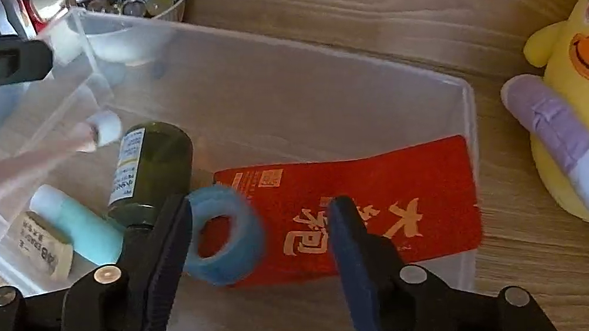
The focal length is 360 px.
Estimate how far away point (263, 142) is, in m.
0.23
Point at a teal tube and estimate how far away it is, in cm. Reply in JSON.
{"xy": [76, 226], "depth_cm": 17.2}
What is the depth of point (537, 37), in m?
0.22
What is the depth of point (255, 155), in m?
0.22
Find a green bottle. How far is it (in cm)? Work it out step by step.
Pixel: (152, 162)
Opposite edges: (115, 170), (191, 184)
Size in the image = √((191 - 115)² + (184 - 170)²) = 77 px
Physical size ≈ 3.8 cm
Depth = focal length · physical size / size in the image = 360 · 3.8 / 77 = 17.8 cm
